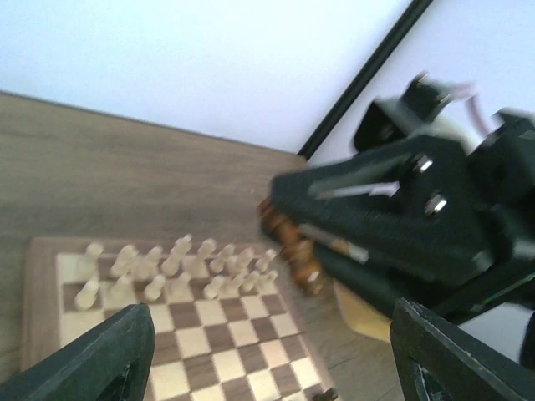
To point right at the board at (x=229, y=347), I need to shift 4.3 centimeters to the left and 20.3 centimeters down.
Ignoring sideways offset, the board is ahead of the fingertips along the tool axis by 17.0 centimeters.
